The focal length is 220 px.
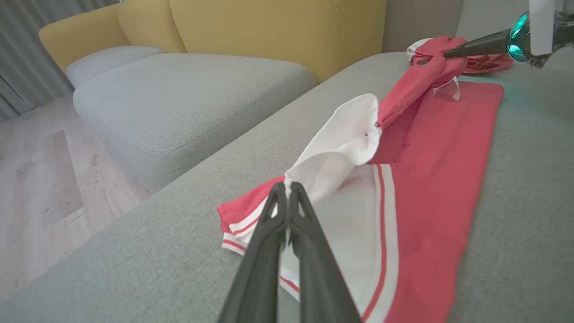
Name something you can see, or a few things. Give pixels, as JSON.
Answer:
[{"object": "wooden floor", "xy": [36, 179]}]

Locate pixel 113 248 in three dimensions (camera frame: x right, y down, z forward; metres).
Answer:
(-0.193, 0.086, 0.237)

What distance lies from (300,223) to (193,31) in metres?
1.39

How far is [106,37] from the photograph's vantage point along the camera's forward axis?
1.91 m

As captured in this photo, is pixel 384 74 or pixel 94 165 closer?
pixel 384 74

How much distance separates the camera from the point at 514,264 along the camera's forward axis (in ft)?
0.52

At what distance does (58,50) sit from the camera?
1784mm

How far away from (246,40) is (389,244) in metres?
0.97

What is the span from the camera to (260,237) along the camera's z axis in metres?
0.07

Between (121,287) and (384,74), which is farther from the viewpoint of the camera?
(384,74)

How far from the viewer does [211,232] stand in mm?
220

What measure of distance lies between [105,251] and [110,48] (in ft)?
7.81

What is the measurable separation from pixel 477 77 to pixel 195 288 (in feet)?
1.75

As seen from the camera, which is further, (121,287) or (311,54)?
(311,54)

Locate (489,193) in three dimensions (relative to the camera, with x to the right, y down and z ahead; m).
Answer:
(0.193, 0.022, 0.202)

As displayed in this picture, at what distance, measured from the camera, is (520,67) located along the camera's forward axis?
39.6cm

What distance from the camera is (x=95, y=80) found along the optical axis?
95.8cm

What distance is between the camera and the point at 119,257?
224 mm
